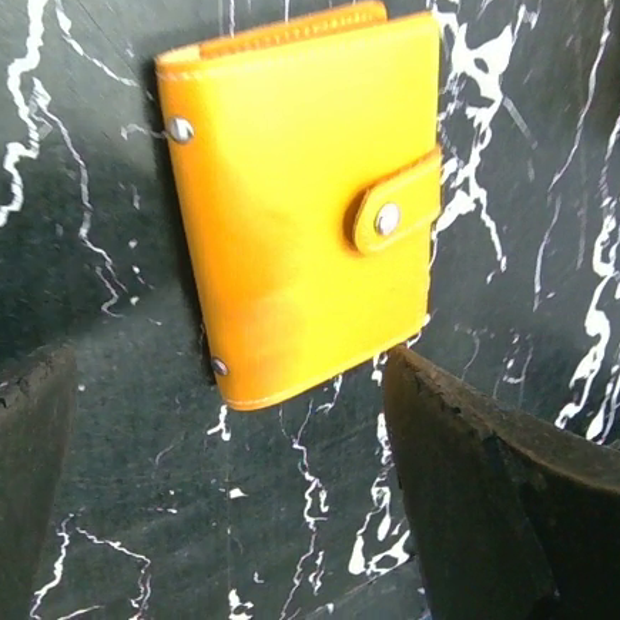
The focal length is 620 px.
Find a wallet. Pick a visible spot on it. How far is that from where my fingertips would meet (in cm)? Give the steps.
Where the fingertips would meet: at (227, 357), depth: about 14.9 cm
Wallet: at (295, 99), depth: about 14.9 cm
Ahead = object depth - fingertip depth = 14.9 - 14.9 = 0.0 cm
Right of the fingertips: about 1.7 cm
Down from the fingertips: about -6.3 cm
Distance = sqrt(ahead^2 + right^2 + down^2) = sqrt(0.0^2 + 1.7^2 + (-6.3)^2) = 6.5 cm
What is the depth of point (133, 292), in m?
0.172
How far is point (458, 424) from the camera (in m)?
0.098
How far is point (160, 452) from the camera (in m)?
0.200
